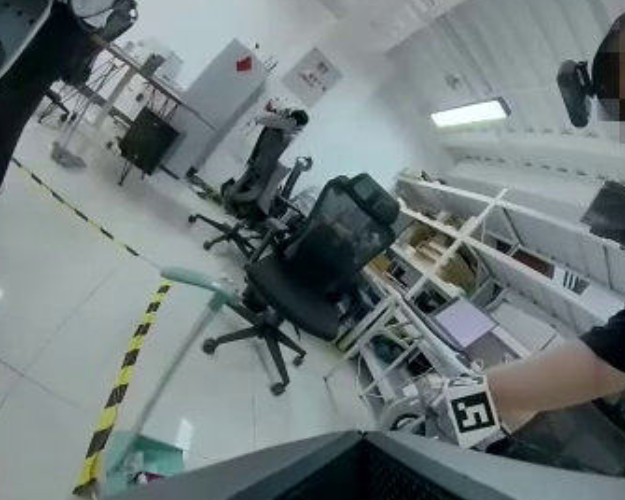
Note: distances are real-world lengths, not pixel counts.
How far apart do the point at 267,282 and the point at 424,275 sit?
152.3cm

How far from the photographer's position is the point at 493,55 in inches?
83.44

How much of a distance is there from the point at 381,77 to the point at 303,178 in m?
1.697

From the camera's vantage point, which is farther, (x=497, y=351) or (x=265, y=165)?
(x=265, y=165)

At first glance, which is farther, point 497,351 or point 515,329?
point 515,329

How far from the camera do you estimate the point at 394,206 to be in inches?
65.24

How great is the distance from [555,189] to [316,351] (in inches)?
115.55

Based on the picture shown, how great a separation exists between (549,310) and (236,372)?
223.3 cm

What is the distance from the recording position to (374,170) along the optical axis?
3.855 m

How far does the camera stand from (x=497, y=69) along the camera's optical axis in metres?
2.227

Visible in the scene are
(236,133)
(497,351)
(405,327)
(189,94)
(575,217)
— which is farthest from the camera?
(236,133)

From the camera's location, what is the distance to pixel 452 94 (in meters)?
3.150

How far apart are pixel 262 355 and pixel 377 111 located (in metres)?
3.416

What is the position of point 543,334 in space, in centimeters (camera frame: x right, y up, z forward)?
(267.5, -91.2, 250.2)

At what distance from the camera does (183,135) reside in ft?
9.586

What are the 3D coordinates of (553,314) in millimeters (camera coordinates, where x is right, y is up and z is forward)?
(1817, -433, 1633)

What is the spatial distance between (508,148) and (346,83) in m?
2.185

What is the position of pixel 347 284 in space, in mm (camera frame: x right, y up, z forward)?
(207, -201, 1637)

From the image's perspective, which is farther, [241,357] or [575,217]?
[575,217]

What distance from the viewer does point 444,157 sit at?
13.180 ft

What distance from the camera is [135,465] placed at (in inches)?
22.50

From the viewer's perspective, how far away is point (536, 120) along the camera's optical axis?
2269mm

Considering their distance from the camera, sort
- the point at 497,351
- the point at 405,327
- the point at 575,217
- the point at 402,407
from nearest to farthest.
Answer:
the point at 402,407, the point at 497,351, the point at 405,327, the point at 575,217
